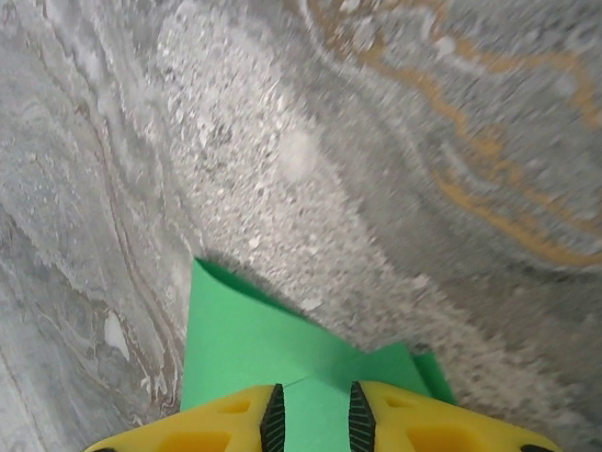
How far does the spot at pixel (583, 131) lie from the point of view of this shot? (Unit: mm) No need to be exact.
60 millimetres
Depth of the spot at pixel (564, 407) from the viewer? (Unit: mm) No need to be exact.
66 millimetres
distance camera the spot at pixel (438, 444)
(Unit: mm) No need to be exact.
70 millimetres
